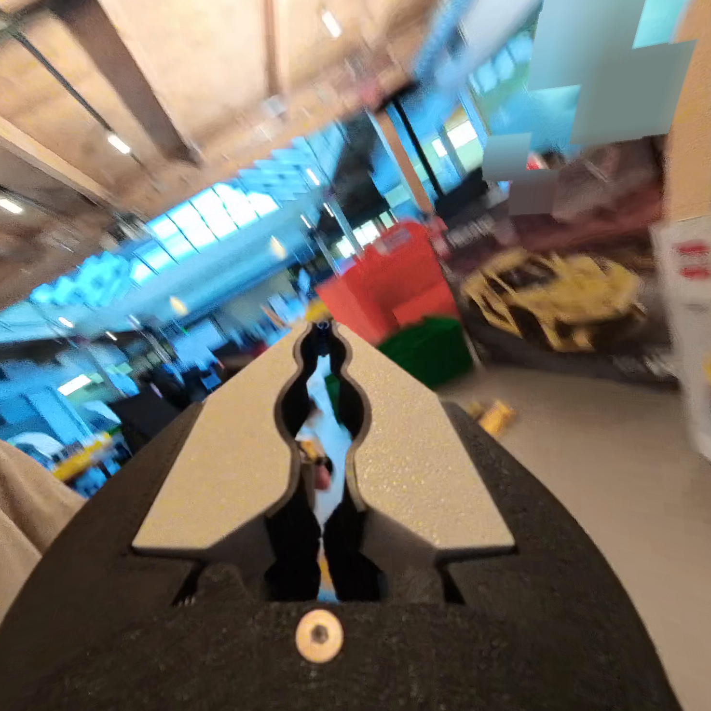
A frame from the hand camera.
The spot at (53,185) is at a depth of 412.7 centimetres.
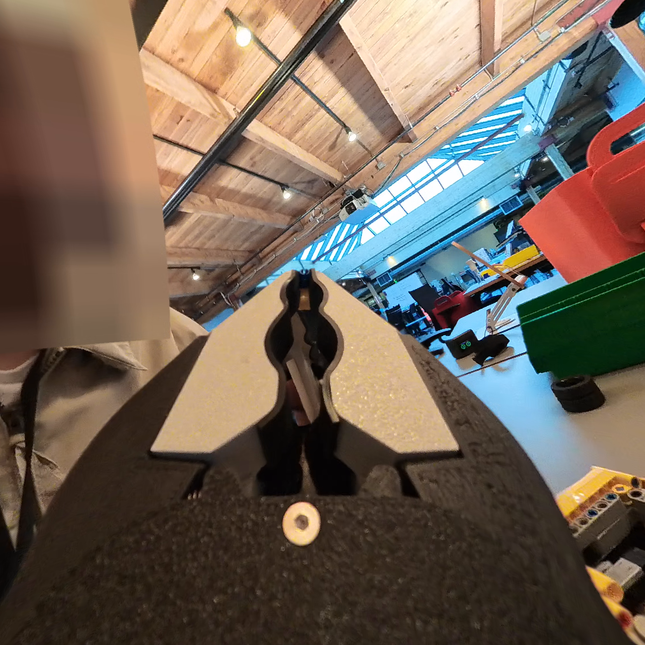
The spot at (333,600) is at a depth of 4.4 centimetres.
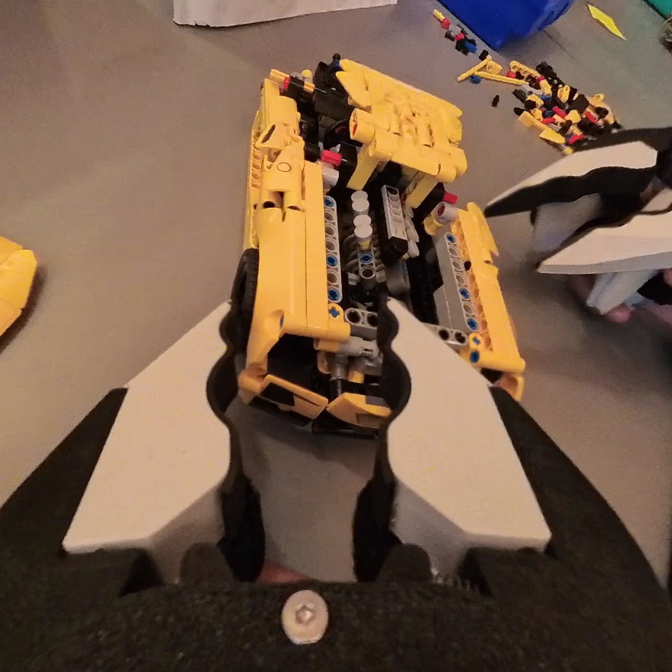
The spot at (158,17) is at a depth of 25.3 centimetres.
